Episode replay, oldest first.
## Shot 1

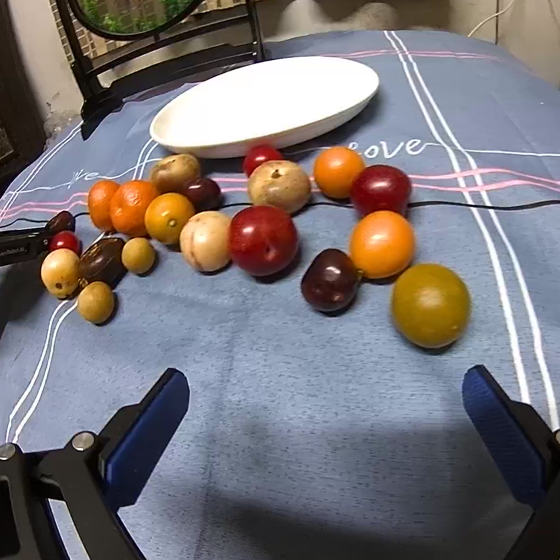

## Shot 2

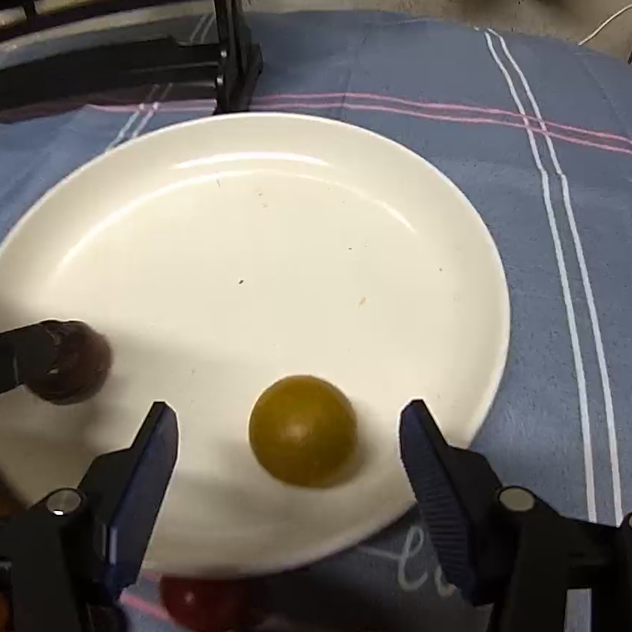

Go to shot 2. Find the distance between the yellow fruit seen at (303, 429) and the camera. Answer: Looks like 14.6cm.
